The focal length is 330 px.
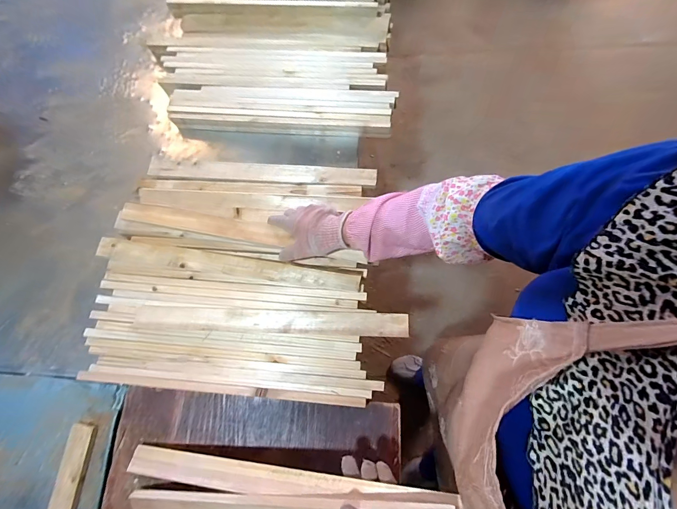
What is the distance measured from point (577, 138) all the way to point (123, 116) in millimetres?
1927

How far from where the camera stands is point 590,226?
9.01 inches

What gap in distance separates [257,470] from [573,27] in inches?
85.46

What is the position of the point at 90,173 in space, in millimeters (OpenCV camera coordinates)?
(-547, -178, 736)

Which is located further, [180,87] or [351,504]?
[180,87]

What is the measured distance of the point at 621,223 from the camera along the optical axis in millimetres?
207

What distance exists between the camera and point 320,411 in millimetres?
592

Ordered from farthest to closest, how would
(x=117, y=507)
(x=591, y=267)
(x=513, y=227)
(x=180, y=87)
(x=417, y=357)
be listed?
(x=417, y=357) → (x=180, y=87) → (x=117, y=507) → (x=513, y=227) → (x=591, y=267)

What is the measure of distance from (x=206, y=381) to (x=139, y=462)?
15.4cm

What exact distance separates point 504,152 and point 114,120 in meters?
1.673

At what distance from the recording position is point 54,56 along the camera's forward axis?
82.1 centimetres

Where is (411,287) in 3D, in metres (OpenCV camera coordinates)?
(0.293, 0.134, 1.338)

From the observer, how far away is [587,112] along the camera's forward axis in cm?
163.2

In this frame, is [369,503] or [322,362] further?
[322,362]

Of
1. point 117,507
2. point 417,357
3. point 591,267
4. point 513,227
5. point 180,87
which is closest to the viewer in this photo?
point 591,267

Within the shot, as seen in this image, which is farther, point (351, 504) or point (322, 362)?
point (322, 362)

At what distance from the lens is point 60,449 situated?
22.48 inches

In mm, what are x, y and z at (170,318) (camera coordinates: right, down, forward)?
(-301, 115, 597)

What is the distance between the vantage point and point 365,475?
0.474 m

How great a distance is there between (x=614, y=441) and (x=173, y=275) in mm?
649

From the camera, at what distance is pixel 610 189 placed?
0.718 ft

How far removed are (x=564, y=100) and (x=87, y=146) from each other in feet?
6.436

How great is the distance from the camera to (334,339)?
0.596 meters
